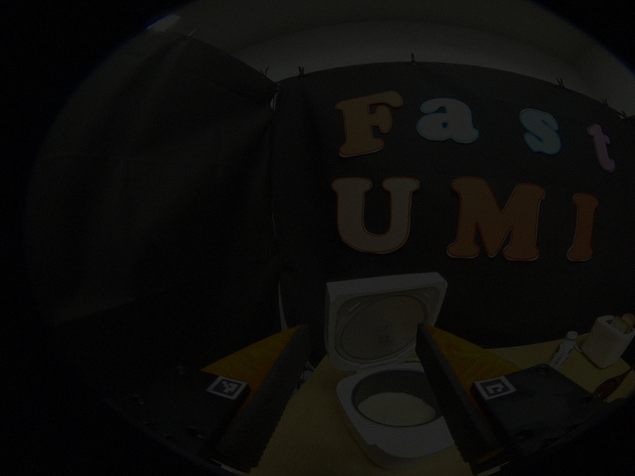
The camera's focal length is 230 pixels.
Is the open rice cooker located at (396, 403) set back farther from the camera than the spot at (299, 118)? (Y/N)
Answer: N
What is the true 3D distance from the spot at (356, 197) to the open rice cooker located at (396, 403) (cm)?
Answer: 78 cm
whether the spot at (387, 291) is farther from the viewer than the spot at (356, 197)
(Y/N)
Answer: N
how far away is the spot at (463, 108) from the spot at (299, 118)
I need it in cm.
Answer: 71 cm
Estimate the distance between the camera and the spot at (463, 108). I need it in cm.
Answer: 59 cm
